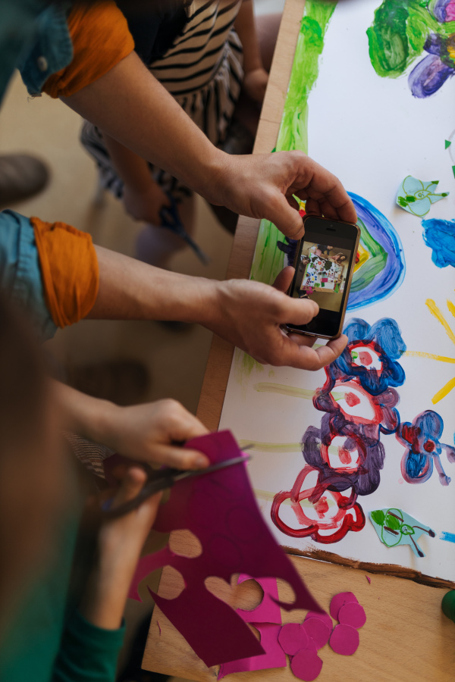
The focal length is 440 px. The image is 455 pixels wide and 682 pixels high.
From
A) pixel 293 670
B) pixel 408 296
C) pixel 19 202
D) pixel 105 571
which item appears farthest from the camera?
pixel 19 202

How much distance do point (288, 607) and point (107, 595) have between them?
17 centimetres

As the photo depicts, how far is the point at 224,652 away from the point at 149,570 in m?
0.13

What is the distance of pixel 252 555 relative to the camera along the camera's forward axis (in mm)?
393

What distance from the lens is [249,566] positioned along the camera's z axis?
40 centimetres

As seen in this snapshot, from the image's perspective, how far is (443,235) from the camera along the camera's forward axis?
2.12 ft

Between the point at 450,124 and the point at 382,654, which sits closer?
the point at 382,654

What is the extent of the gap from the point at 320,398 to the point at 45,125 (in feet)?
4.14

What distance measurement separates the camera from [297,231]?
23.5 inches

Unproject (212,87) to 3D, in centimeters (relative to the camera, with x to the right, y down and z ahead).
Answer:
(-3, -46, 80)

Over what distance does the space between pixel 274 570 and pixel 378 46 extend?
29.3 inches

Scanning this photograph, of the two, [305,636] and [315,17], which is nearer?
[305,636]

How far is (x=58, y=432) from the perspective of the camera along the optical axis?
0.42 meters

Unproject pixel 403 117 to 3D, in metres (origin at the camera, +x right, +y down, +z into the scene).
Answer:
(0.27, -0.34, 0.67)

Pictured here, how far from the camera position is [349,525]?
55 centimetres

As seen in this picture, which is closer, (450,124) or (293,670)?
(293,670)

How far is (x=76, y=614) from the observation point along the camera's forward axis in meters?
0.40

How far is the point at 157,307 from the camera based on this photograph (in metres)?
0.56

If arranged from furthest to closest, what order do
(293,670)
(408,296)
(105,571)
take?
(408,296)
(293,670)
(105,571)

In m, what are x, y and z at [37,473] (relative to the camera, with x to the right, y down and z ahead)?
(-0.15, 0.11, 0.36)

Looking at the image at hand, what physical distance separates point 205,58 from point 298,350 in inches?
19.6

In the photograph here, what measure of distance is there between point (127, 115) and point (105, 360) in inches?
29.1

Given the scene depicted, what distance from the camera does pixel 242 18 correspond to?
0.80 m
